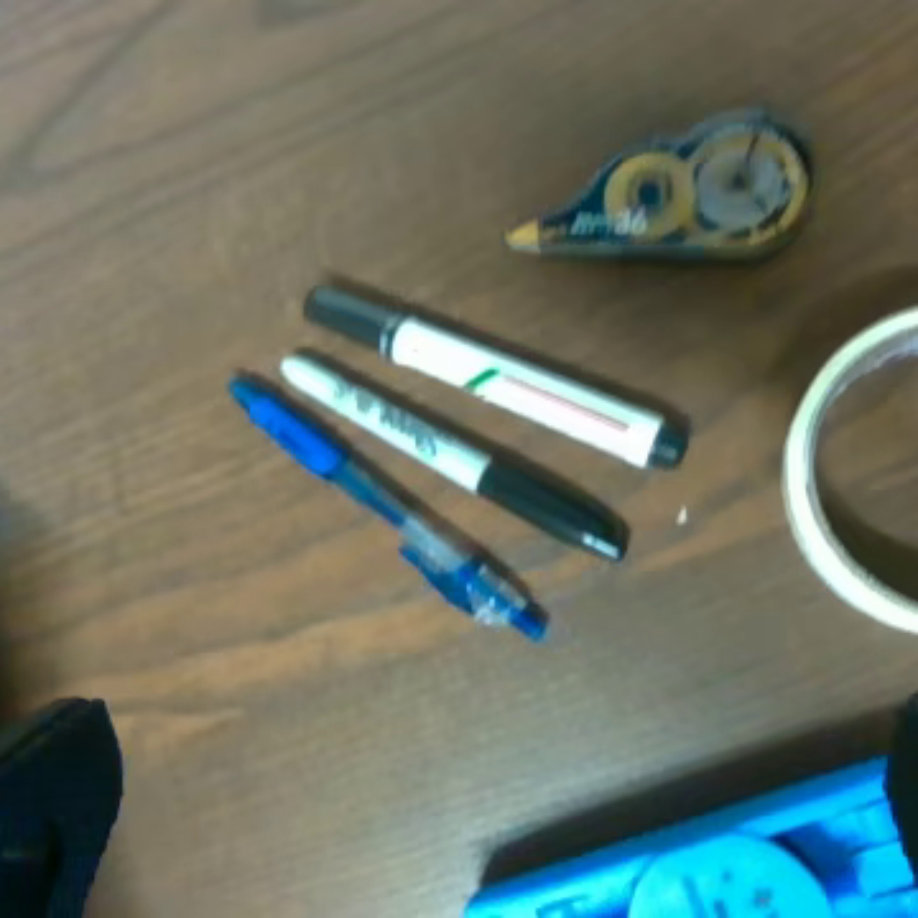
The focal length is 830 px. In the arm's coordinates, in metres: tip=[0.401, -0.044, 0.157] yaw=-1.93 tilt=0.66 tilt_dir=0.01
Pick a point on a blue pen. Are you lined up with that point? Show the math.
Blue pen: at (462, 577)
Going straight down, the gripper lands at: (638, 665)
Error right in the picture ≈ -0.054 m
Error up in the picture ≈ 0.027 m
Picture right, in the arm's axes = (cos(yaw), sin(yaw)) = (cos(-1.93), sin(-1.93)) = (-0.352, -0.936)
Picture up, in the arm's axes = (-sin(yaw), cos(yaw)) = (0.936, -0.352)
Move = error right × picture right + error up × picture up = -0.054 × (-0.352, -0.936) + 0.027 × (0.936, -0.352) = (0.044, 0.041) m
Target = tip + move = (0.401, -0.044) + (0.044, 0.041) = (0.445, -0.003) m
Length of the move = √(0.044² + 0.041²) = 0.060 m
Lined up (within 0.02 m)? 0.060 ≥ 0.02, so no
